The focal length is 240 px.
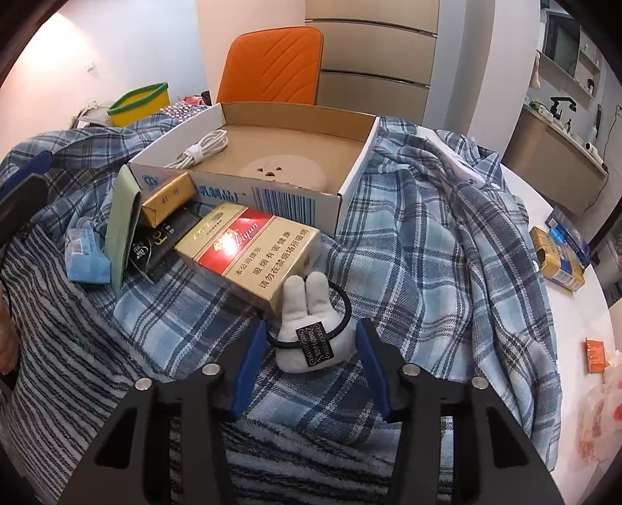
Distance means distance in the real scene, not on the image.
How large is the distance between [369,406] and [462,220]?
0.582ft

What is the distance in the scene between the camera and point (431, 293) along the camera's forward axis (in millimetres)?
150

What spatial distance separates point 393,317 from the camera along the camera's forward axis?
136mm

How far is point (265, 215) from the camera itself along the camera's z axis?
160 mm

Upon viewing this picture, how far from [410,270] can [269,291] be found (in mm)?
99

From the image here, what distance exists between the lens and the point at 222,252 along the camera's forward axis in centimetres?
14.2

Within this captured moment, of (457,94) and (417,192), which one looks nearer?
(417,192)

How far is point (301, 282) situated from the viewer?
0.411 ft

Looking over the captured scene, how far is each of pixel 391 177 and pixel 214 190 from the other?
6.82 inches

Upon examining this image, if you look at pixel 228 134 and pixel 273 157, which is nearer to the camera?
pixel 273 157

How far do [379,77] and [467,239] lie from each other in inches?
36.67

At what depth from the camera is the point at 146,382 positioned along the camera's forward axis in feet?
0.199

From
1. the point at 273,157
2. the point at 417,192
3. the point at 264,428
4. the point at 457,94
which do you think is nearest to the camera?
the point at 264,428

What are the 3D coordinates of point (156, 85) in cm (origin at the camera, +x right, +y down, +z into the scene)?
(-34.4, -39.3, 33.3)

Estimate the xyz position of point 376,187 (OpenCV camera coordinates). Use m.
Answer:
(0.065, -0.073, 0.221)

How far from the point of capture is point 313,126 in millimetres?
285

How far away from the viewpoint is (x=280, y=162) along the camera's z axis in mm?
214

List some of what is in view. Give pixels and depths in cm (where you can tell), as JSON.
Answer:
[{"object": "plaid cloth", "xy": [428, 249], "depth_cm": 17.3}, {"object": "orange packet", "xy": [596, 356]}, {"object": "striped towel", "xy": [58, 350]}, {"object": "white plush rabbit hair tie", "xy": [307, 330]}, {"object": "red-and-gold carton", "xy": [253, 249], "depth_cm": 14.1}]
